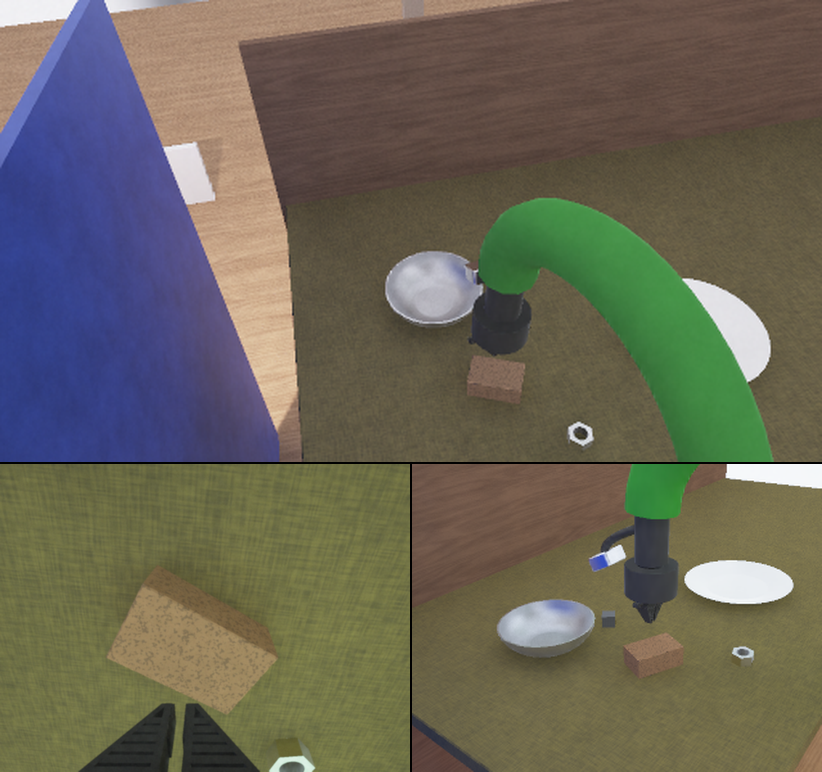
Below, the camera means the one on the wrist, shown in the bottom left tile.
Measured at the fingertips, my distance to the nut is six inches.
